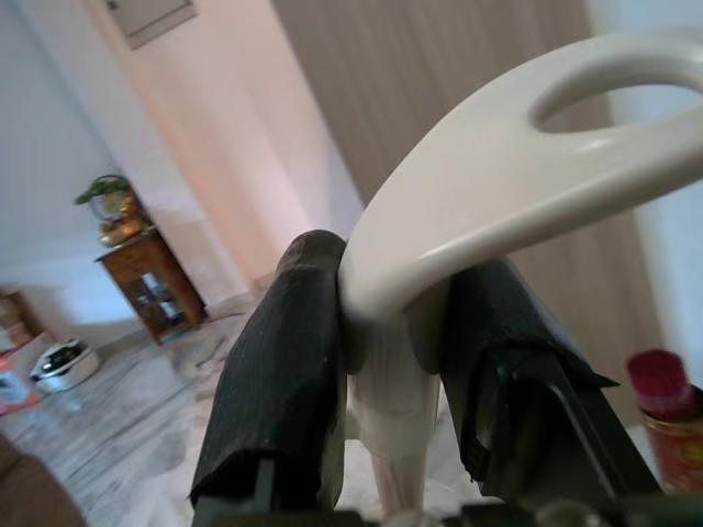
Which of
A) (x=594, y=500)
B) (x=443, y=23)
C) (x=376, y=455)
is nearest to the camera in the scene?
(x=594, y=500)

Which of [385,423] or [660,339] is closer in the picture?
[385,423]

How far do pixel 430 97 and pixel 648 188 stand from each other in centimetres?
76.5

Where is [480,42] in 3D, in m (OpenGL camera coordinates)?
(0.218, 0.367, -0.754)

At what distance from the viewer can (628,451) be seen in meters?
0.078

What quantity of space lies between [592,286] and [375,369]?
92.6 cm

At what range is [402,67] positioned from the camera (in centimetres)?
77.0

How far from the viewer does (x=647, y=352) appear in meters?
0.777

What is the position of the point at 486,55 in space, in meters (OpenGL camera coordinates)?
(0.229, 0.347, -0.760)

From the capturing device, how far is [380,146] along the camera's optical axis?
0.815 metres

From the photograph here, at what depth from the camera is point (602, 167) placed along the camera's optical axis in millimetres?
76

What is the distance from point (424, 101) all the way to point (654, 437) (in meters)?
0.716

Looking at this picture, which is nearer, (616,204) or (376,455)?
(616,204)

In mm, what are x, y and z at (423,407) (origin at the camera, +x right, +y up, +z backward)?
(15, -32, -95)

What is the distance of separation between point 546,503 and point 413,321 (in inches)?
1.84

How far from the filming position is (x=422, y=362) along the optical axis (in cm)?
8.3

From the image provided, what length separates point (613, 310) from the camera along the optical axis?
90.1 cm

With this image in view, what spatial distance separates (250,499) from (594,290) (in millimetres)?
952

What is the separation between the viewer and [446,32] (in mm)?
751

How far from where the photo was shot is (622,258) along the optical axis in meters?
0.855

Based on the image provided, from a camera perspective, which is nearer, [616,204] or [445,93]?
[616,204]

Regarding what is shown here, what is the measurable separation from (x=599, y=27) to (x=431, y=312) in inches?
34.36

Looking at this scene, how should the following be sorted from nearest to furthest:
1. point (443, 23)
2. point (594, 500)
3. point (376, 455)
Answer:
point (594, 500), point (376, 455), point (443, 23)
